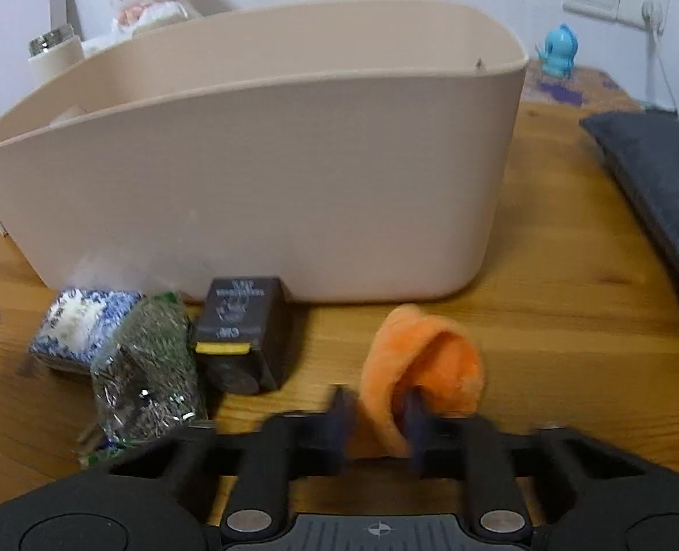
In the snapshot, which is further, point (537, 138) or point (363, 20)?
point (537, 138)

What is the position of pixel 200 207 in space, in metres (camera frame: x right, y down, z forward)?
(-0.055, -0.027, 0.164)

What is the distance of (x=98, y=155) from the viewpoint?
14.6 cm

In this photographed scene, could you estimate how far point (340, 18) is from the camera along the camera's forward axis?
0.910ft

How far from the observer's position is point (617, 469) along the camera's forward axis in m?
0.065

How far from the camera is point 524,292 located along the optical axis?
0.688 ft

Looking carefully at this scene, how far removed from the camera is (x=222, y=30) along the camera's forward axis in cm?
29.0

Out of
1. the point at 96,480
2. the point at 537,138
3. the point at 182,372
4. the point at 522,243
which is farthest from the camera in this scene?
the point at 537,138

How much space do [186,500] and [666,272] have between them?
272 mm

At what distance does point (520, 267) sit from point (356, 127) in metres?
0.137

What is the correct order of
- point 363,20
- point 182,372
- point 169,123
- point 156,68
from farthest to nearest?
point 156,68, point 363,20, point 182,372, point 169,123

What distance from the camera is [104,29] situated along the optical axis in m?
0.581

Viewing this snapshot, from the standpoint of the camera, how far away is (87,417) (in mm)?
180

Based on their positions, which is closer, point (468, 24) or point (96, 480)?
point (96, 480)

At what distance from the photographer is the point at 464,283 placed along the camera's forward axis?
0.198 meters

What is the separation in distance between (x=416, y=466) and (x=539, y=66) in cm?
58.0

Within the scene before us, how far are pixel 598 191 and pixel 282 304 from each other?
0.800 feet

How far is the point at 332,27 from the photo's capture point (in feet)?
0.926

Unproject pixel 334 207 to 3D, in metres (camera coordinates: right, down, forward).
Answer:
(-0.002, -0.026, 0.161)

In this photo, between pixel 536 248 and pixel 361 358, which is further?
pixel 536 248

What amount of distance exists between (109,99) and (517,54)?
312mm

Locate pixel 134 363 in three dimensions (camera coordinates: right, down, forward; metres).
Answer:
(-0.085, 0.035, 0.161)

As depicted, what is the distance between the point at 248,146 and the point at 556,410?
16.1cm
